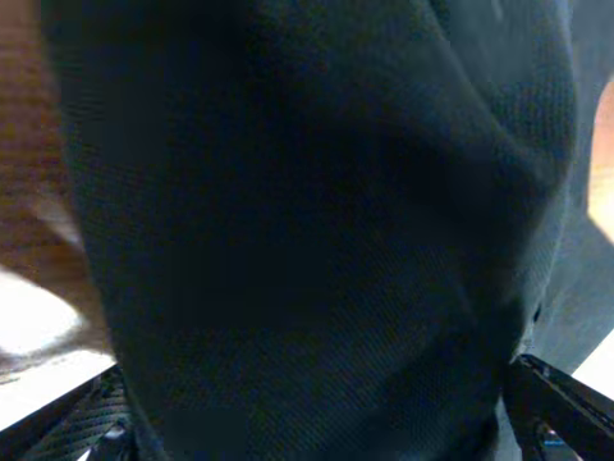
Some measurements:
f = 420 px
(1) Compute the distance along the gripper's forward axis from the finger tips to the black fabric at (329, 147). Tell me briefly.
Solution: Around 2.6 centimetres to go.
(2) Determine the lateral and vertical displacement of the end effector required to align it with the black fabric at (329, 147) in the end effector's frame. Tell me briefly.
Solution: Translate 0.1 centimetres right and 4.7 centimetres up.
